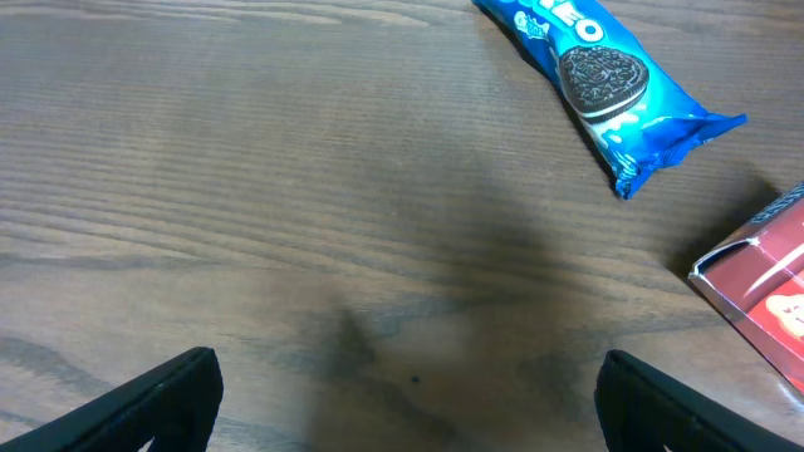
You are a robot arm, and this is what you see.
(1) Which way should the end effector shift to line up with the red Meiji panda box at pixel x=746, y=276, left or right?
Solution: Right.
(2) The gripper tips — how far from the blue Oreo wrapper?
Solution: Approx. 161 mm.
(3) Still short of the red Meiji panda box after the jaws advance 69 mm straight ahead? Answer yes or no.
Solution: No.
